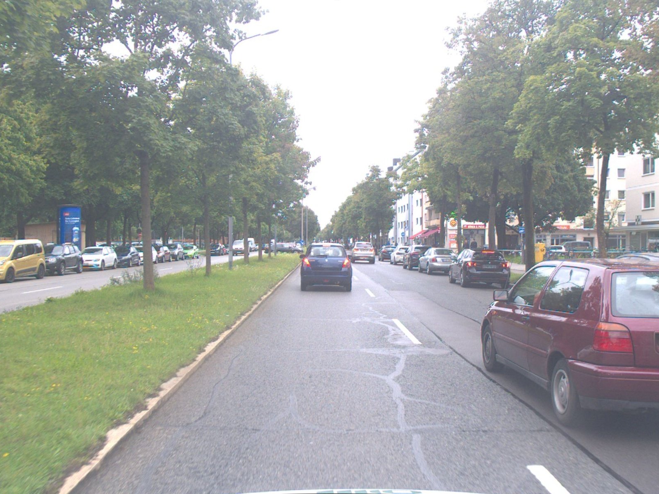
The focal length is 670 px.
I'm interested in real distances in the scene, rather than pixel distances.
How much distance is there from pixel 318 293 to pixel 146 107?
8707mm

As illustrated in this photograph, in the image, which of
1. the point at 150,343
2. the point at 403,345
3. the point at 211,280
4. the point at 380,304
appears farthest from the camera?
the point at 211,280

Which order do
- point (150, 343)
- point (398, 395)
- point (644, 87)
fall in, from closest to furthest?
point (398, 395)
point (150, 343)
point (644, 87)

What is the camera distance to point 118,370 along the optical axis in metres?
6.81

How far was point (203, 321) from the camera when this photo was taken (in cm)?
1079

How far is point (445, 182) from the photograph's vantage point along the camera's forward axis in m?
42.1

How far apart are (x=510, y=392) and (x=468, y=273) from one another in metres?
18.2

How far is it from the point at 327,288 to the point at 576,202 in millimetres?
48172

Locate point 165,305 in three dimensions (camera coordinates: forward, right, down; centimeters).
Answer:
(1384, -340, 115)

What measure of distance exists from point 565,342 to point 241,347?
5215mm

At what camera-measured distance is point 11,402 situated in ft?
18.4

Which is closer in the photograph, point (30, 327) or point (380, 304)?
point (30, 327)

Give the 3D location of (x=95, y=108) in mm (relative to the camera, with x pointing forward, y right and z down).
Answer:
(13703, -4821, -2727)

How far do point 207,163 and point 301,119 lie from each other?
18.7m

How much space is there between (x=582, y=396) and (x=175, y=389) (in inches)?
149

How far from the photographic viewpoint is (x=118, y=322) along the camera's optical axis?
34.4 feet

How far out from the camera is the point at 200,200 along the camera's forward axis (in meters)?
23.7

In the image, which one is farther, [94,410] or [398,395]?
[398,395]

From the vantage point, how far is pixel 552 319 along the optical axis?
630 centimetres

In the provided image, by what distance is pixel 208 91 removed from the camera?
15.3m

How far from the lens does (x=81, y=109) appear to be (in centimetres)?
1479

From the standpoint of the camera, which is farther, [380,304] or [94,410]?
[380,304]

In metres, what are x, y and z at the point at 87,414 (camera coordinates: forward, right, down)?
(5.13, -1.86, 1.23)
